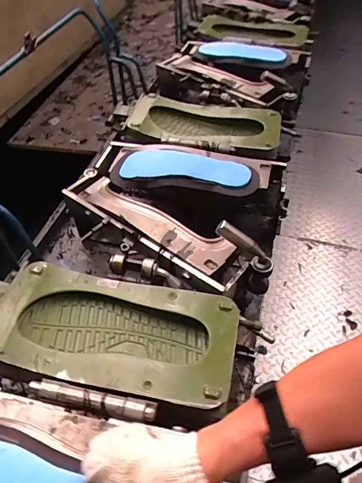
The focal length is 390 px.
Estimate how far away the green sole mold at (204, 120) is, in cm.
90.6
